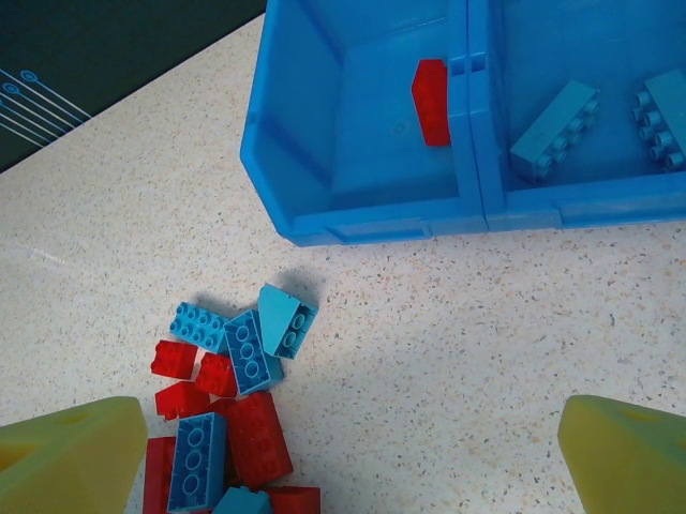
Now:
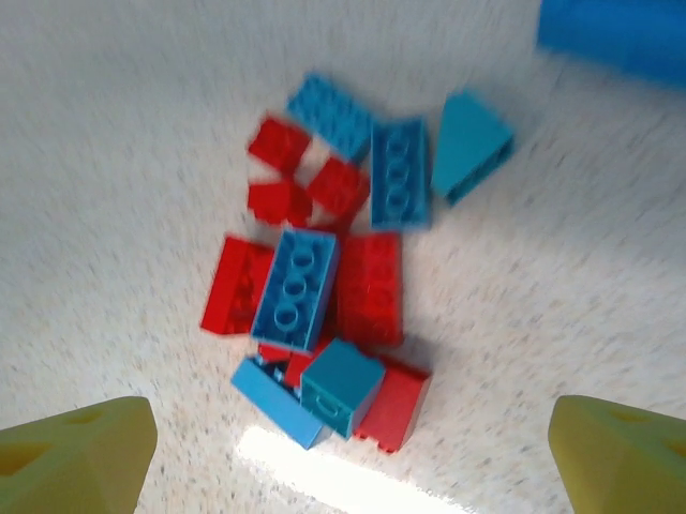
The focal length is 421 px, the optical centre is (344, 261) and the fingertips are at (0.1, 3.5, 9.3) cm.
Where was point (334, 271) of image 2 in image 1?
[224, 436]
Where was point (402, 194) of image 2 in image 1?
[255, 364]
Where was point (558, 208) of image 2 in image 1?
[354, 333]
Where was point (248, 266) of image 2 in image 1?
[167, 457]
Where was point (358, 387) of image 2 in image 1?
out of view
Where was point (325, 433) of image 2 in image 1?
out of view
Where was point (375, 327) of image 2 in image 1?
[263, 466]
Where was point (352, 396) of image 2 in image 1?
out of view
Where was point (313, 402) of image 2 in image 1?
out of view
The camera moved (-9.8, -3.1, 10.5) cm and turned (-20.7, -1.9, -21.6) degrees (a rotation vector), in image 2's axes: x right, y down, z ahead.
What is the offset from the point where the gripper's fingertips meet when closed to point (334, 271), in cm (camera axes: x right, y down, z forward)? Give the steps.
Match in image 1: (224, 436)
Lens distortion: small
With the camera's turn undone = (224, 436) rotated by (20.7, 1.9, 21.6) degrees = (221, 228)
Shift in x = 221 − 334 = -113 px
Pixels from centre = 221 − 344 = -123 px
Depth = (focal length × move right − pixels from centre × move ahead) / shift = (421 × (-9.8) − (-123) × 10.5) / (-113) = (-4125.8 − (-1291.5)) / (-113) = -2834.3 / (-113) = 25.1 cm
Right of the camera = (x − centre x) × depth / focal length = (334 − 344) × 25.1 / 421 = -0.6 cm
Down from the camera = (y − centre y) × depth / focal length = (271 − 261) × 25.1 / 421 = 0.6 cm
From the fingertips = (right, down, depth) − fingertips = (-0.6, 0.6, 25.1) − (0.1, 3.5, 9.3) = (-0.7, -2.9, 15.8) cm
If I closed now, would that point be between the fingertips? no
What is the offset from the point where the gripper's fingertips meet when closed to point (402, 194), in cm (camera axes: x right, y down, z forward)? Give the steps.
Match in image 1: (255, 364)
Lens distortion: small
With the camera's turn undone = (255, 364) rotated by (20.7, 1.9, 21.6) degrees = (267, 176)
Shift in x = 267 − 402 = -135 px
Pixels from centre = 267 − 344 = -77 px
Depth = (focal length × move right − pixels from centre × move ahead) / shift = (421 × (-9.8) − (-77) × 10.5) / (-135) = (-4125.8 − (-808.5)) / (-135) = -3317.3 / (-135) = 24.6 cm
Right of the camera = (x − centre x) × depth / focal length = (402 − 344) × 24.6 / 421 = 3.4 cm
Down from the camera = (y − centre y) × depth / focal length = (194 − 261) × 24.6 / 421 = -3.9 cm
From the fingertips = (right, down, depth) − fingertips = (3.4, -3.9, 24.6) − (0.1, 3.5, 9.3) = (3.3, -7.4, 15.3) cm
If I closed now, would that point be between the fingertips? no
